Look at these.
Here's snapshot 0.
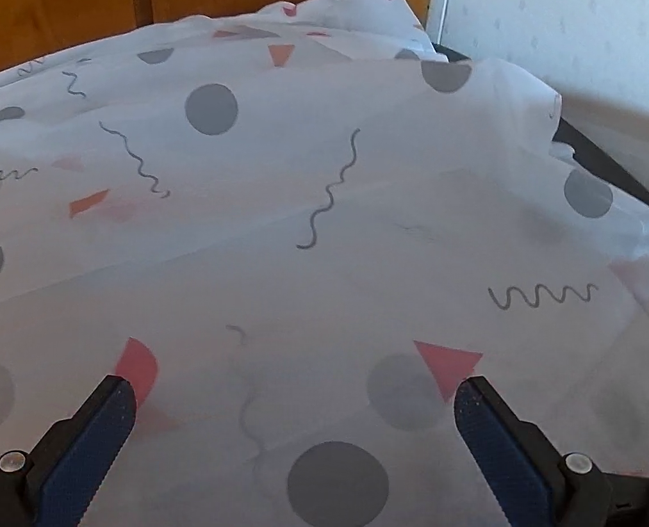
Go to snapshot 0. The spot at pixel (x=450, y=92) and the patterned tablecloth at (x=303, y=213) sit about 11 cm from each other.
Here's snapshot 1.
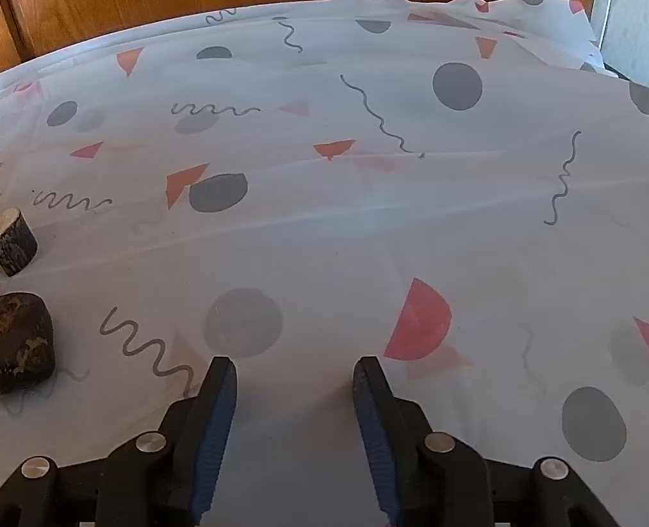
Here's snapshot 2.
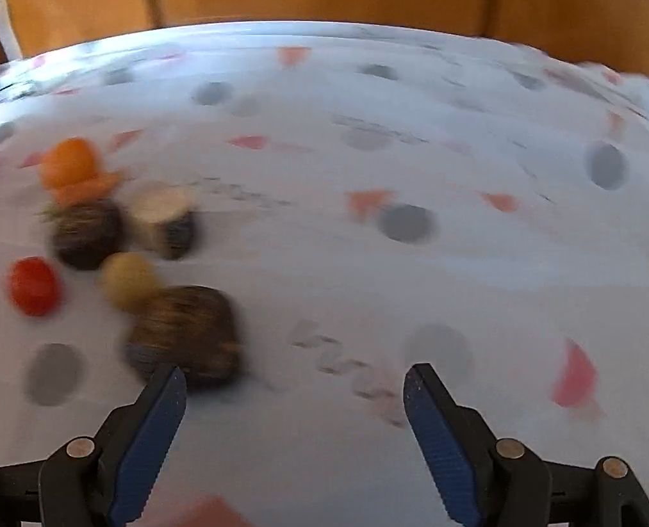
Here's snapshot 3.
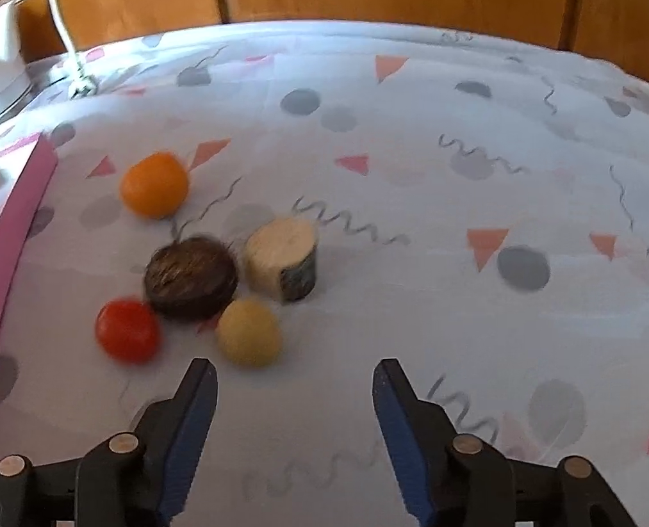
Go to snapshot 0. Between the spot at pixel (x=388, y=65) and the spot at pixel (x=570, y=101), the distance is 29 cm.
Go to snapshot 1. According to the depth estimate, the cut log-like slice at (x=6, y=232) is 15 cm from the camera.
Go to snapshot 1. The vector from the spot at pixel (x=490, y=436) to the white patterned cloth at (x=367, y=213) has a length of 11 cm.
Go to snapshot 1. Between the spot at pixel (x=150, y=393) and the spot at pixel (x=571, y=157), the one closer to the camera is the spot at pixel (x=150, y=393).
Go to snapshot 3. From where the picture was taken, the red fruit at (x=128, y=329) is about 15 cm away.
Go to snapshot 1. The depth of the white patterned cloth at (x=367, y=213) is 18 cm.
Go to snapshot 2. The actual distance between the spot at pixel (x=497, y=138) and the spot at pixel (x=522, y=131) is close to 2 cm.
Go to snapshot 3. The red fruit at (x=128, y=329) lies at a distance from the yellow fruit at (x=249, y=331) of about 5 cm.
